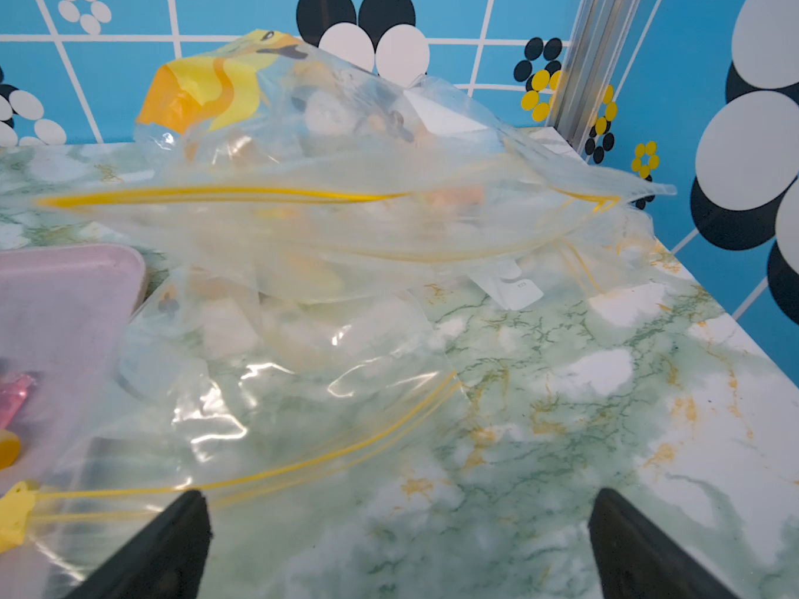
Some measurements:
Query: Along the viewing direction, how far away is the lilac tray at pixel 34,310?
[A] 9 inches
[B] 4 inches
[C] 1 inch
[D] 2 inches
Result: [A]
Query: The lilac tray at pixel 34,310, left of the hand or right of it?
[A] right
[B] left
Result: [B]
